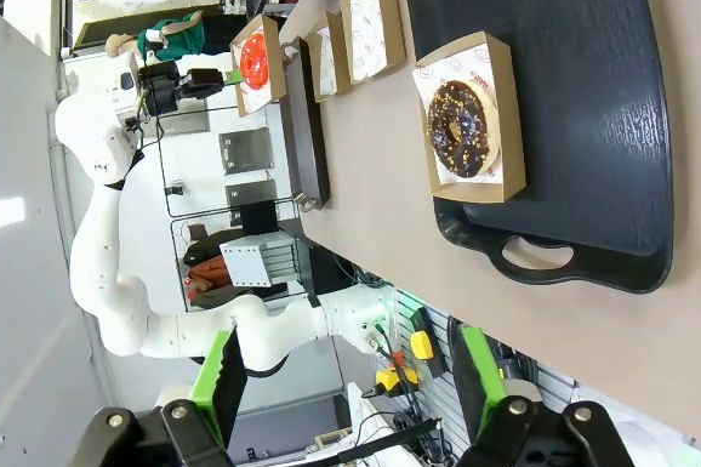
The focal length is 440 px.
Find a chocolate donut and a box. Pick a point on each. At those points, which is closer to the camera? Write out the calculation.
Chocolate donut: pixel (456, 113), depth ≈ 39.4 cm
Box: pixel (383, 44), depth ≈ 56.6 cm
Comparison: 39.4 < 56.6
Closer: chocolate donut
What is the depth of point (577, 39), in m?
0.27
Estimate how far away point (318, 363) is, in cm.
457.0
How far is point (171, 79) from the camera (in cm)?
67.8
